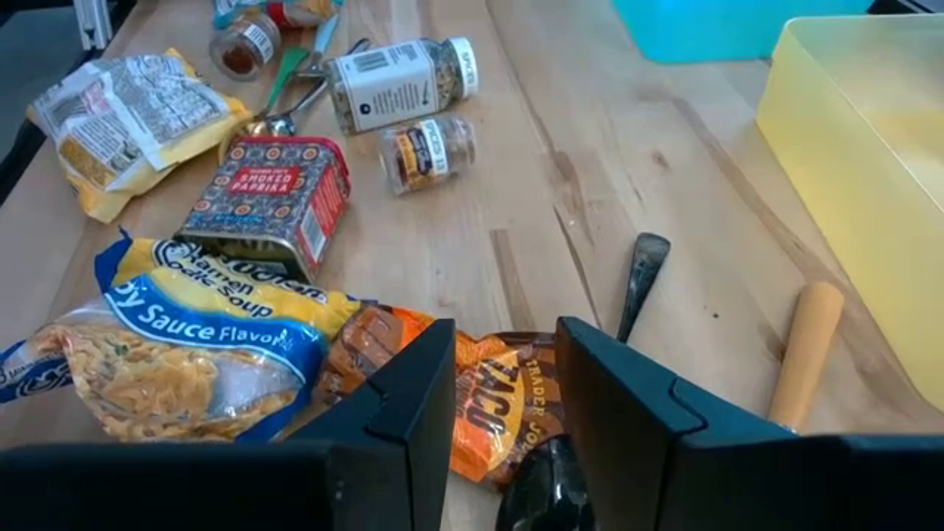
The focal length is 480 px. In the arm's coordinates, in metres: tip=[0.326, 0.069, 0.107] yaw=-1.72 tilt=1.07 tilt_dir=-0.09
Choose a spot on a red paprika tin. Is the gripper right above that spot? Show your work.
Red paprika tin: at (275, 199)
Where the gripper would land: (520, 483)
Gap right in the picture ≈ -0.121 m
Gap up in the picture ≈ 0.131 m
Picture right, in the arm's axes = (cos(yaw), sin(yaw)) = (cos(-1.72), sin(-1.72)) = (-0.149, -0.989)
Picture up, in the arm's axes = (-sin(yaw), cos(yaw)) = (0.989, -0.149)
Move = gap right · picture right + gap up · picture up = -0.121 · (-0.149, -0.989) + 0.131 · (0.989, -0.149) = (0.148, 0.100) m
New position = tip + move = (0.326, 0.069) + (0.148, 0.100) = (0.474, 0.169) m
Distance to move = √(0.148² + 0.100²) = 0.179 m
Lined up (within 0.02 m)? 0.179 ≥ 0.02, so no
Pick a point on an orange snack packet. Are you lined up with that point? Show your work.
Orange snack packet: at (494, 406)
Where the gripper would land: (520, 483)
Gap right in the picture ≈ -0.010 m
Gap up in the picture ≈ 0.033 m
Picture right, in the arm's axes = (cos(yaw), sin(yaw)) = (cos(-1.72), sin(-1.72)) = (-0.149, -0.989)
Picture up, in the arm's axes = (-sin(yaw), cos(yaw)) = (0.989, -0.149)
Move = gap right · picture right + gap up · picture up = -0.010 · (-0.149, -0.989) + 0.033 · (0.989, -0.149) = (0.034, 0.005) m
New position = tip + move = (0.326, 0.069) + (0.034, 0.005) = (0.360, 0.074) m
Distance to move = √(0.034² + 0.005²) = 0.034 m
Lined up (within 0.02 m)? 0.034 ≥ 0.02, so no
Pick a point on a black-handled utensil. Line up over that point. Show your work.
Black-handled utensil: at (642, 273)
Where the gripper would land: (520, 483)
Gap right in the picture ≈ 0.073 m
Gap up in the picture ≈ 0.111 m
Picture right, in the arm's axes = (cos(yaw), sin(yaw)) = (cos(-1.72), sin(-1.72)) = (-0.149, -0.989)
Picture up, in the arm's axes = (-sin(yaw), cos(yaw)) = (0.989, -0.149)
Move = gap right · picture right + gap up · picture up = 0.073 · (-0.149, -0.989) + 0.111 · (0.989, -0.149) = (0.099, -0.089) m
New position = tip + move = (0.326, 0.069) + (0.099, -0.089) = (0.425, -0.020) m
Distance to move = √(0.099² + (-0.089)²) = 0.133 m
Lined up to begin with (within 0.02 m)? 0.133 ≥ 0.02, so no
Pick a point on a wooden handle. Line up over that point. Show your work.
Wooden handle: at (803, 356)
Where the gripper would land: (520, 483)
Gap right in the picture ≈ 0.135 m
Gap up in the picture ≈ 0.056 m
Picture right, in the arm's axes = (cos(yaw), sin(yaw)) = (cos(-1.72), sin(-1.72)) = (-0.149, -0.989)
Picture up, in the arm's axes = (-sin(yaw), cos(yaw)) = (0.989, -0.149)
Move = gap right · picture right + gap up · picture up = 0.135 · (-0.149, -0.989) + 0.056 · (0.989, -0.149) = (0.035, -0.142) m
New position = tip + move = (0.326, 0.069) + (0.035, -0.142) = (0.361, -0.073) m
Distance to move = √(0.035² + (-0.142)²) = 0.146 m
Lined up to begin with (within 0.02 m)? 0.146 ≥ 0.02, so no
